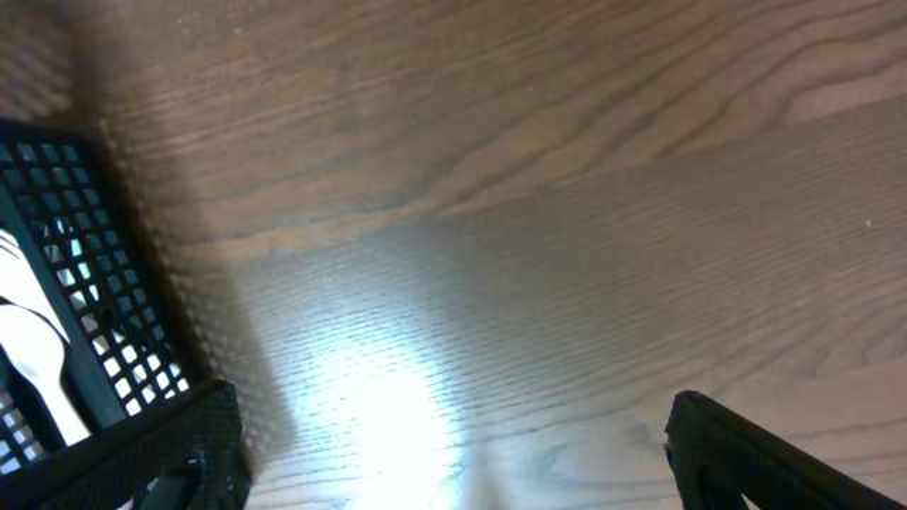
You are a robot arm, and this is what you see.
What is the distance between the camera and the white spoon at <30, 340>? Reply in plain English.
=> From the viewpoint of this photo, the white spoon at <30, 340> is 0.287 meters away.
Which way, and how far, should the hand shift sideways to be centered on the white spoon at <30, 340>? Reply in plain English.
=> The side-to-side move that centers the gripper on the white spoon at <30, 340> is 0.265 meters to the left.
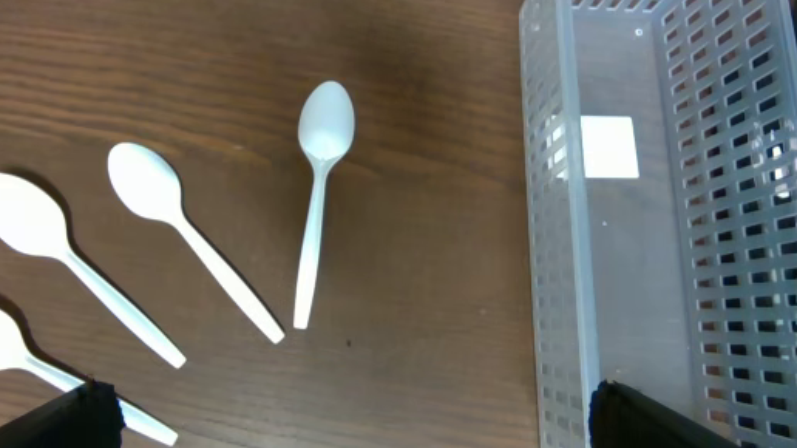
What is the distance between the camera and the white container at <683, 277>? Reply in plain English.
=> From the viewpoint of this photo, the white container at <683, 277> is 0.333 meters away.
Which way, and how far, should the hand shift sideways to be centered on the white container at <683, 277>? Reply in plain English.
=> The side-to-side move that centers the gripper on the white container at <683, 277> is 0.224 meters to the right.
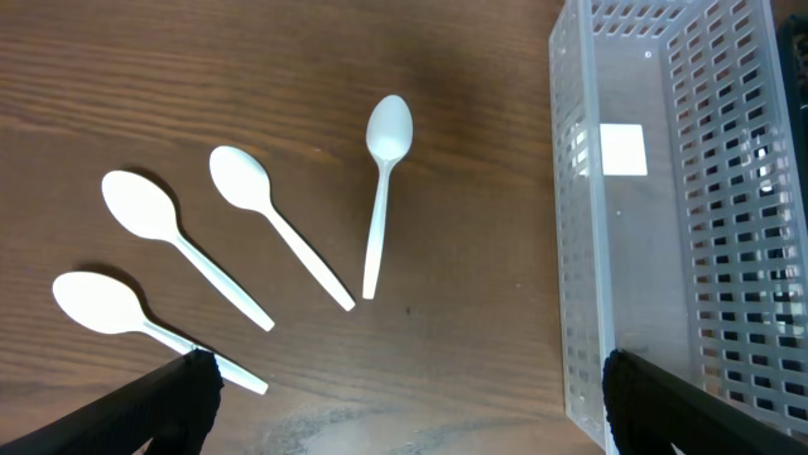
What is the distance between the camera and the white plastic spoon at <236, 171>? Reply in plain English.
=> From the viewpoint of this photo, the white plastic spoon at <236, 171> is 0.324 meters away.
Which way, and how far, should the hand shift sideways to be centered on the white container at <683, 252>? Reply in plain English.
=> The side-to-side move that centers the gripper on the white container at <683, 252> is 0.226 meters to the right.
